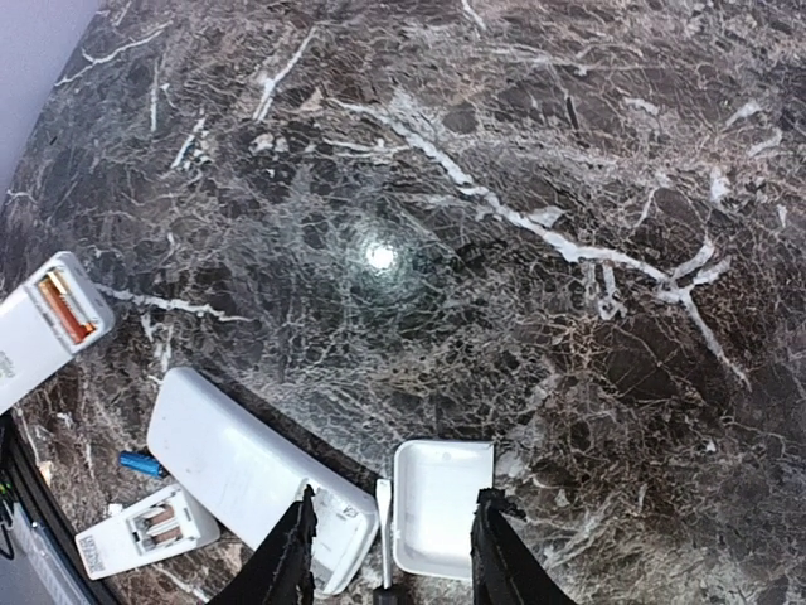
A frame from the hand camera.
Q1. Would the loose blue battery at pixel (140,465) survive a crop that discards the left half of the image?
A1. no

Q2. Should an alarm that triggers when the loose blue battery at pixel (140,465) is right of the gripper in the camera view stay silent?
A2. yes

